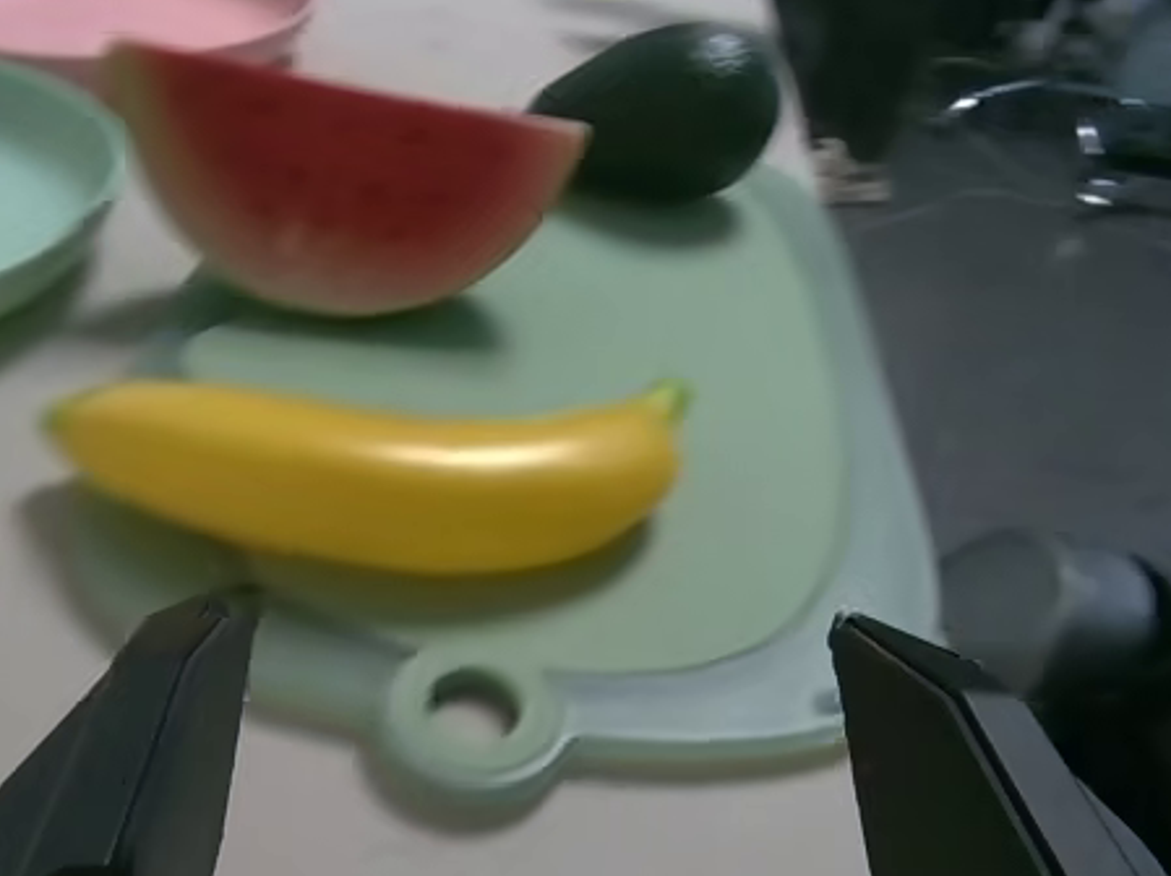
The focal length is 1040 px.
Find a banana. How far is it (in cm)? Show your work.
Pixel: (371, 470)
Opposite edges: (84, 478), (673, 481)
Apparent size = sqrt((673 - 84)^2 + (481 - 478)^2) = 589 px
Real size: about 13.0 cm
Depth = focal length * real size / apparent size = 1040 * 13.0 / 589 = 23.0 cm
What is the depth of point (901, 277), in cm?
192.4
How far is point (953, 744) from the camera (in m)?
0.097
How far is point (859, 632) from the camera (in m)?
0.120
